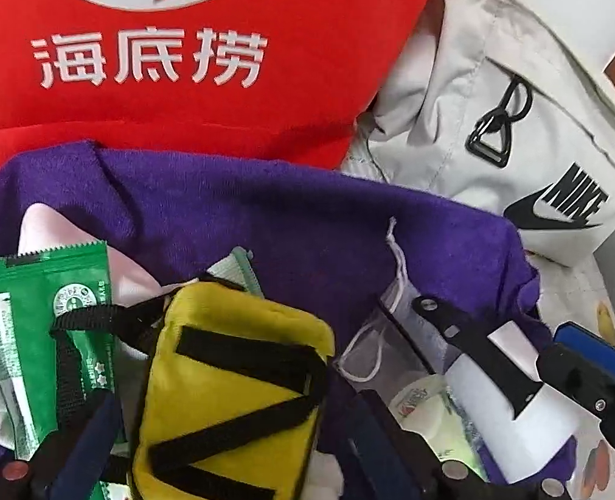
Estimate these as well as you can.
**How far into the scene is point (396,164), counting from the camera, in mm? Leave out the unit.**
261

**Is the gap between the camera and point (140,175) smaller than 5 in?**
No.

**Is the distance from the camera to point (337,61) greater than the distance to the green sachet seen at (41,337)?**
Yes.

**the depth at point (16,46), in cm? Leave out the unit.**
9.9

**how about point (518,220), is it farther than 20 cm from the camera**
Yes.

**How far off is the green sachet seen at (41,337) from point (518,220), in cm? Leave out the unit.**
30.6

